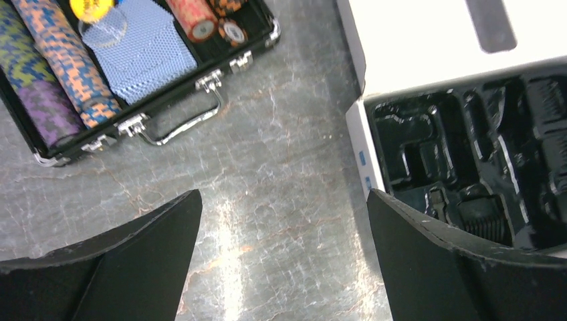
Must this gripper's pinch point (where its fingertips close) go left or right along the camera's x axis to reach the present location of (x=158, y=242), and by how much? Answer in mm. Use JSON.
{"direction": "left", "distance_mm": 42}

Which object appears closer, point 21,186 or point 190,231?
point 190,231

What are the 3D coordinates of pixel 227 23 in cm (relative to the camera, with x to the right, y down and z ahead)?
(-7.0, -16.0, 33.5)

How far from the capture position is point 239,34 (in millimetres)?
337

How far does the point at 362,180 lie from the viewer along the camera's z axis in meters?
0.342

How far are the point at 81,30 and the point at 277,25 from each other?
0.221 m

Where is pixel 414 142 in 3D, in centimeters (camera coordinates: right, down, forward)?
(15.0, -2.3, 34.3)

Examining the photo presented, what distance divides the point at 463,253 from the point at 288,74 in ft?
1.050

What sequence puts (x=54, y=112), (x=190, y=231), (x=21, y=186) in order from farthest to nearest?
(x=21, y=186) → (x=54, y=112) → (x=190, y=231)

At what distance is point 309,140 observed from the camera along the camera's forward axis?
1.159 ft

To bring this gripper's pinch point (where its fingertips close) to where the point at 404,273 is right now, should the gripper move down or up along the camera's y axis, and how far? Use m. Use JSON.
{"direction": "down", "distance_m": 0.022}

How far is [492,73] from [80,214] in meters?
0.487

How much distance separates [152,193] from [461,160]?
1.169 feet

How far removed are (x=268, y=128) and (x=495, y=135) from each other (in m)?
0.253

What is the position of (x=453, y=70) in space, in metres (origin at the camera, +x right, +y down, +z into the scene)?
(0.176, -0.097, 0.306)

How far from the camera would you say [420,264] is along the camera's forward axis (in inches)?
3.66

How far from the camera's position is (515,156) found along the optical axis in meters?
0.332

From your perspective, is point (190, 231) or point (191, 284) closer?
point (190, 231)

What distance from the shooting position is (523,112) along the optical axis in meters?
0.325

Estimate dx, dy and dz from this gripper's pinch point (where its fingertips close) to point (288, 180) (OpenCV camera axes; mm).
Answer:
(2, 4, 198)

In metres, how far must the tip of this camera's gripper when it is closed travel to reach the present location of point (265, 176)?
0.198

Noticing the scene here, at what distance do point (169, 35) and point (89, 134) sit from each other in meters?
0.139

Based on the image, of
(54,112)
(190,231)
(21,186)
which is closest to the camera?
(190,231)

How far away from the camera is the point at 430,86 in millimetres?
306

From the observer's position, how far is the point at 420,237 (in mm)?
92

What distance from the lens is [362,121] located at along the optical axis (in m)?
0.296
